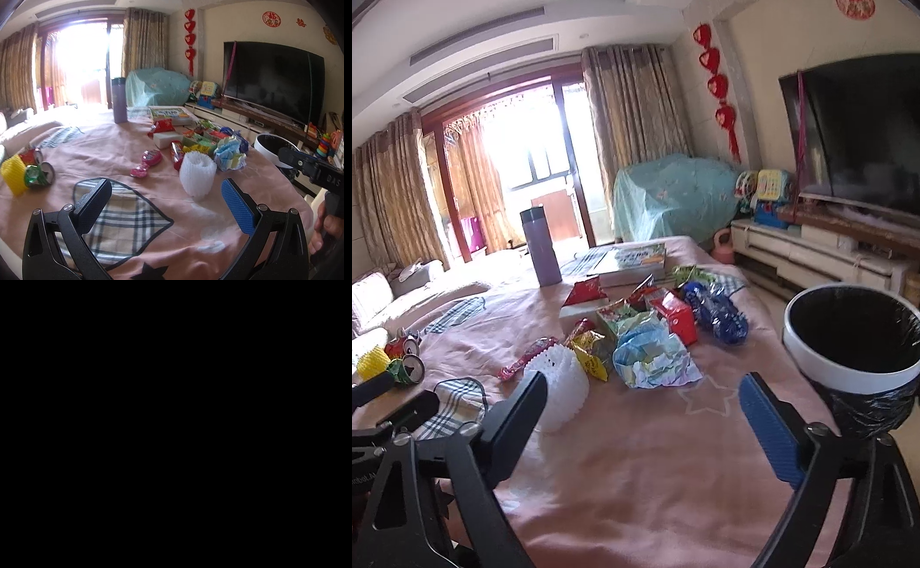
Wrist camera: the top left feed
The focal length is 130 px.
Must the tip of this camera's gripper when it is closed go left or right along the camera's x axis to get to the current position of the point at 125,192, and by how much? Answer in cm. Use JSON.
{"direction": "left", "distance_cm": 7.2}

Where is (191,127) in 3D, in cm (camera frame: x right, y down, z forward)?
(9.9, -5.2, 50.5)

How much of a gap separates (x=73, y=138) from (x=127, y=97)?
196.6cm

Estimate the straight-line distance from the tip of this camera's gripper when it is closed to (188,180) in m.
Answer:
0.092

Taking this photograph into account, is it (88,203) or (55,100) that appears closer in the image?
(88,203)

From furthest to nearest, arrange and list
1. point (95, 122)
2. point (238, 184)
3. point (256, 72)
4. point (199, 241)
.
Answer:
1. point (256, 72)
2. point (95, 122)
3. point (238, 184)
4. point (199, 241)

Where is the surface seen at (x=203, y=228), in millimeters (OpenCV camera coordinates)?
(56, 126, 158)

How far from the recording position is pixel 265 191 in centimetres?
20.9

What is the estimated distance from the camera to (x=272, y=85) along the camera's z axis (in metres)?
0.907

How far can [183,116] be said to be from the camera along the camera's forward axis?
0.546 m

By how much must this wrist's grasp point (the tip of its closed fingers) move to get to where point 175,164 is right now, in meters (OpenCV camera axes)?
(0.020, 0.016, 0.154)

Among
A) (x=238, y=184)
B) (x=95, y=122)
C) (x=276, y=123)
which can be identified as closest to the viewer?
(x=238, y=184)

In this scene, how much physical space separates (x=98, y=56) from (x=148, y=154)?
149.10 inches

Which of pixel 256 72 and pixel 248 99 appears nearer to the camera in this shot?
pixel 256 72

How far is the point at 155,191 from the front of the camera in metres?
0.228

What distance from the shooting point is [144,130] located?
0.476 meters

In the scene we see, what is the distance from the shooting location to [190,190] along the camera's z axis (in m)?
0.211

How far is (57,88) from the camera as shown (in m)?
2.472

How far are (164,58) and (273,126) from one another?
7.988 feet

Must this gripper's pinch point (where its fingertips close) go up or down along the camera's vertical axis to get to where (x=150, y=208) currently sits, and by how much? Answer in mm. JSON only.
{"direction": "down", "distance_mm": 71}

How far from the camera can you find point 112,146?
36.9cm

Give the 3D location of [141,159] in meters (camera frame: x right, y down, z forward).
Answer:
(-0.058, 0.044, 0.315)

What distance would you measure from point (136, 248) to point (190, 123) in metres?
0.476

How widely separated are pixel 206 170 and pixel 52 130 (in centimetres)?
63.7

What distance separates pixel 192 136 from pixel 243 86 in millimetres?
1321

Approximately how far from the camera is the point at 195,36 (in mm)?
1560

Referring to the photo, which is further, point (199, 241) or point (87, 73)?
point (87, 73)
